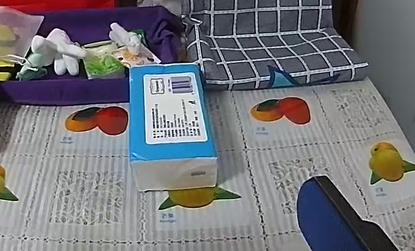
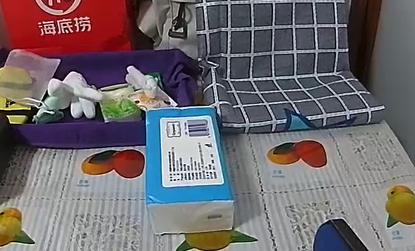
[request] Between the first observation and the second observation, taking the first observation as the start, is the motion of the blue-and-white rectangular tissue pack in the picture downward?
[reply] yes
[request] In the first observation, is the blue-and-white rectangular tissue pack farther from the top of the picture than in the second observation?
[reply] no
